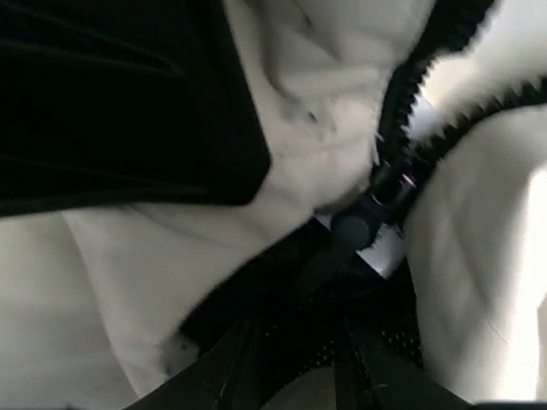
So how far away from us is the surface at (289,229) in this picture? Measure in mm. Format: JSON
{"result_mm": 132}
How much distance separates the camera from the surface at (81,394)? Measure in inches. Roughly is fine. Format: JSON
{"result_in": 6}
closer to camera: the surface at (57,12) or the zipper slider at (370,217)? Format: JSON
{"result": "surface at (57,12)"}
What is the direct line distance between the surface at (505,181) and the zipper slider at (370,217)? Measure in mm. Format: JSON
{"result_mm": 31}
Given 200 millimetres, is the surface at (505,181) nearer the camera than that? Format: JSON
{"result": true}
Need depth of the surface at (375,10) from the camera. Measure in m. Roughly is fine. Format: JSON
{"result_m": 0.10}
